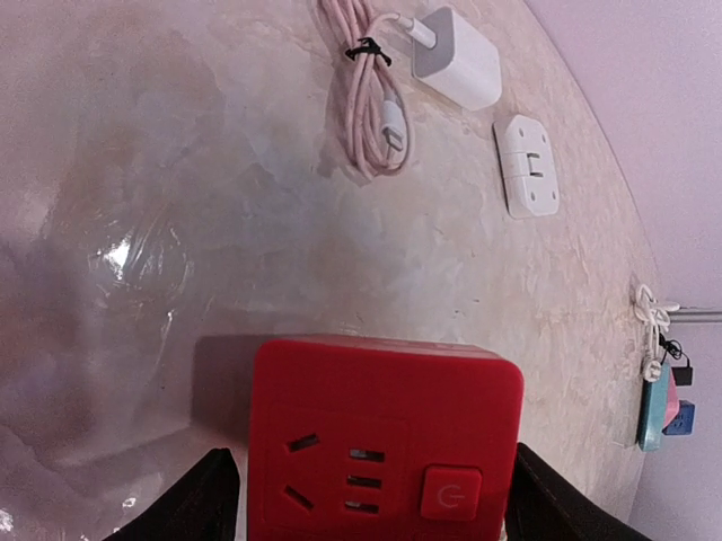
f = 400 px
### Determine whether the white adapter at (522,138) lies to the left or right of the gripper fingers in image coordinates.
right

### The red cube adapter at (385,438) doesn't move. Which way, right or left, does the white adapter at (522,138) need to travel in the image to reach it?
left

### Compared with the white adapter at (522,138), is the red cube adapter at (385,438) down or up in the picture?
down

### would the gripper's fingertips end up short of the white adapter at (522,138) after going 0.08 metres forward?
yes

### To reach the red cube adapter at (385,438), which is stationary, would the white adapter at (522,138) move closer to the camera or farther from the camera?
closer

